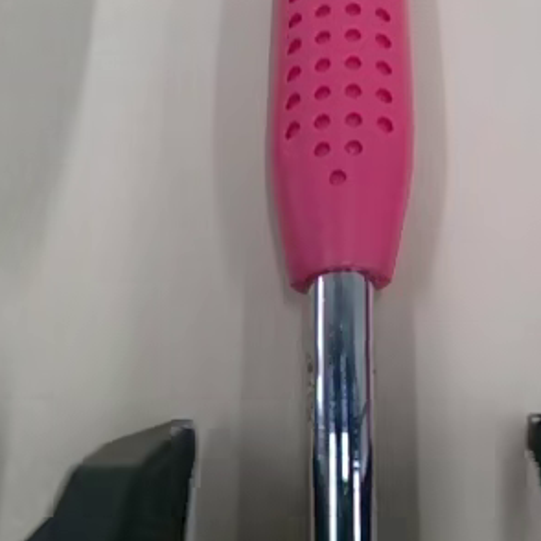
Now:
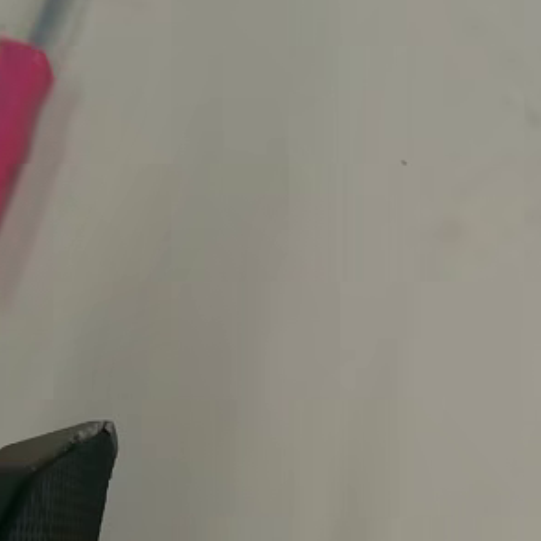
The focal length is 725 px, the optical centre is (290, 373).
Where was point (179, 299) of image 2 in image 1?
out of view
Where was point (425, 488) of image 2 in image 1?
out of view
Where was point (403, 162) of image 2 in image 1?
out of view
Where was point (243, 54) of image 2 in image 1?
out of view
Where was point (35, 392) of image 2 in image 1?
out of view
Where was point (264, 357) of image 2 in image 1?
out of view
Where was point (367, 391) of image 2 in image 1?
out of view
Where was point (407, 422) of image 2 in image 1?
out of view
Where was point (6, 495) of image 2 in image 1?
on the gripper
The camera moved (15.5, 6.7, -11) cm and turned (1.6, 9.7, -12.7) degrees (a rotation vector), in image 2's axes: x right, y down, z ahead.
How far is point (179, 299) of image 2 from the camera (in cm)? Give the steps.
Same point in image 1: out of view, so can't triangulate
Depth by eye: about 23.1 cm
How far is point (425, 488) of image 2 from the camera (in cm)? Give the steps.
Same point in image 1: out of view, so can't triangulate
Depth by eye: about 22.8 cm
